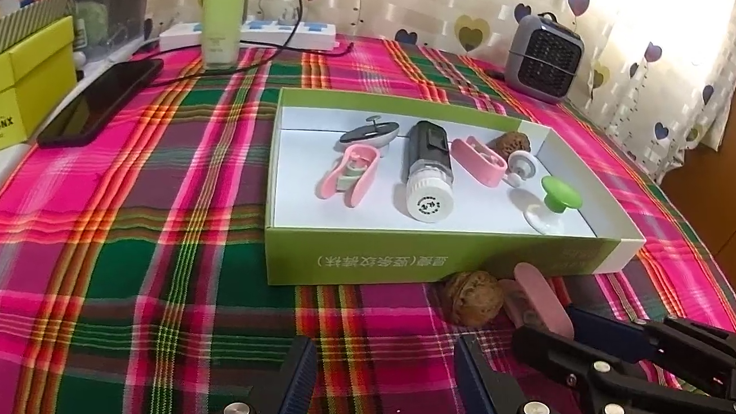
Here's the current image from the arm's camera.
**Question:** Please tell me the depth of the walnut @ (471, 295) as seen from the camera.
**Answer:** about 14.7 cm

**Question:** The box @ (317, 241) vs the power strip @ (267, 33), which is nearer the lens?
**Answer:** the box

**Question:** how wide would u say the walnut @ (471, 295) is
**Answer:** about 2.8 cm

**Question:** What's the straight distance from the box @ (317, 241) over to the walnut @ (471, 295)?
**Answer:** about 6.9 cm

